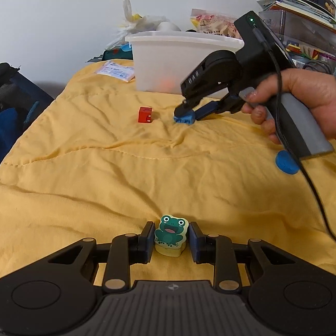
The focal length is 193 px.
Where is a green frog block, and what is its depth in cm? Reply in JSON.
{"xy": [171, 235], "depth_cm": 14.2}
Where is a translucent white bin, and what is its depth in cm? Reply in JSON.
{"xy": [171, 65], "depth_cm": 34.7}
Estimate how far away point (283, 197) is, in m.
0.198
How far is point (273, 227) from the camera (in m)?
0.167
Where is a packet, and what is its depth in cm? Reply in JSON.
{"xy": [117, 71], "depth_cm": 46.7}
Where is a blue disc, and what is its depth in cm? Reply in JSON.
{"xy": [286, 163], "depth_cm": 22.8}
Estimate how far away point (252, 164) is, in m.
0.235
